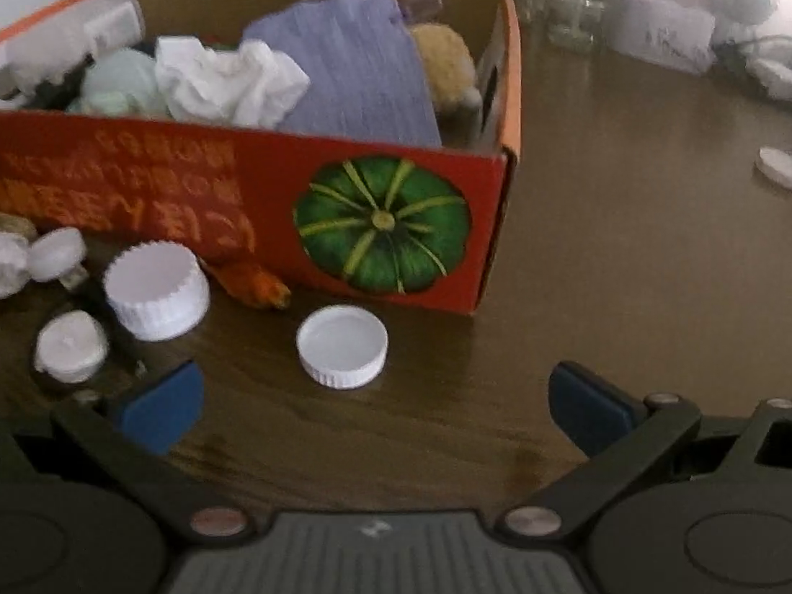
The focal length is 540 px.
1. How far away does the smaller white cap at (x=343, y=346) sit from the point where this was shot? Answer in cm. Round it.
18
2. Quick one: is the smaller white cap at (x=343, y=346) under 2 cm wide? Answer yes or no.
no
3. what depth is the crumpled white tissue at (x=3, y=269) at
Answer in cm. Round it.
19
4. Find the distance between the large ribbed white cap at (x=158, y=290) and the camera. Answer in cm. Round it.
18
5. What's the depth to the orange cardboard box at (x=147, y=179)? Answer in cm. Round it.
19
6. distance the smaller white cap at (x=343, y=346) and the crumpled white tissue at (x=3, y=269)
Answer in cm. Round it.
15
